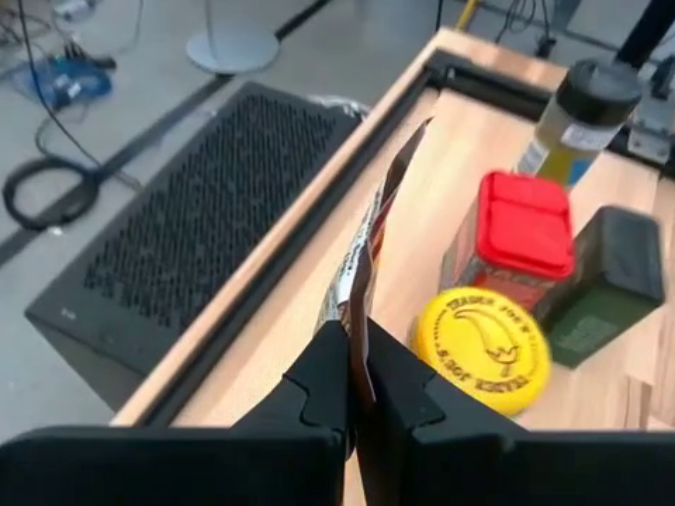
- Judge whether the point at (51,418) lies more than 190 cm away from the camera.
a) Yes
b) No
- b
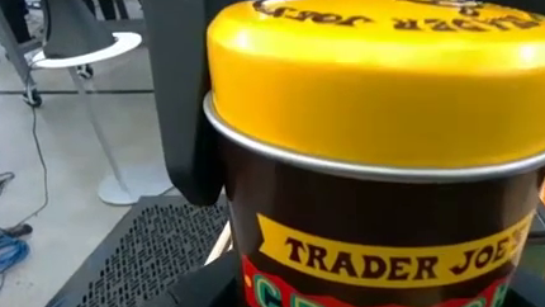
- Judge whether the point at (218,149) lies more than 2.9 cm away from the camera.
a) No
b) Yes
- b
